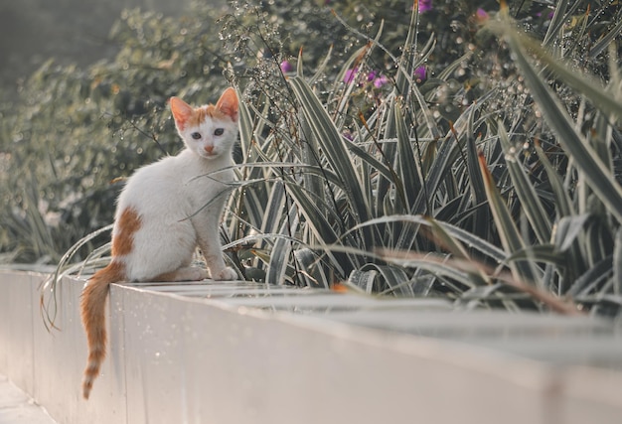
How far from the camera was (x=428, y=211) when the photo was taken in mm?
2697

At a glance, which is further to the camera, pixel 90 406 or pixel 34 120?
pixel 34 120

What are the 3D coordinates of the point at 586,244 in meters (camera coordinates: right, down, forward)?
(0.58, 0.07, 1.98)

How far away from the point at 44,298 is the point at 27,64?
16.4 m

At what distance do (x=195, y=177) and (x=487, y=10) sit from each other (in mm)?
2336

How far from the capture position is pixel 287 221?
121 inches

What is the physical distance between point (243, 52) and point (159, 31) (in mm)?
3742

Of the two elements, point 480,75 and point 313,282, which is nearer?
point 313,282

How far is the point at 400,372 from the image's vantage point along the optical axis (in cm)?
135

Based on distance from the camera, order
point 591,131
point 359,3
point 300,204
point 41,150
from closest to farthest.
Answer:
point 591,131
point 300,204
point 359,3
point 41,150

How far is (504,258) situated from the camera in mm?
2115

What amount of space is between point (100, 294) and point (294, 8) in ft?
9.59

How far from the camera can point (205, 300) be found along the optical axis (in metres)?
2.25

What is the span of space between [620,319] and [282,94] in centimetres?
165

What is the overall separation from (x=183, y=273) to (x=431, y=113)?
1.07 m

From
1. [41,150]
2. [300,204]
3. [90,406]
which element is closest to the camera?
[300,204]

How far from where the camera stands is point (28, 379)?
471 cm

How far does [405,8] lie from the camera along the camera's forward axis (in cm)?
512

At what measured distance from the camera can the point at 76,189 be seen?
6.48 meters

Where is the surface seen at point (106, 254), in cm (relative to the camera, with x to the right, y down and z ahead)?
(-115, 24, 533)

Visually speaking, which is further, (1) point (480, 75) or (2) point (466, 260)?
(1) point (480, 75)

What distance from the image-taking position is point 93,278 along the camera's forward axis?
3.28 m

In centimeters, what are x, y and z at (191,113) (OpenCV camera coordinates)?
(-43, -35, 341)
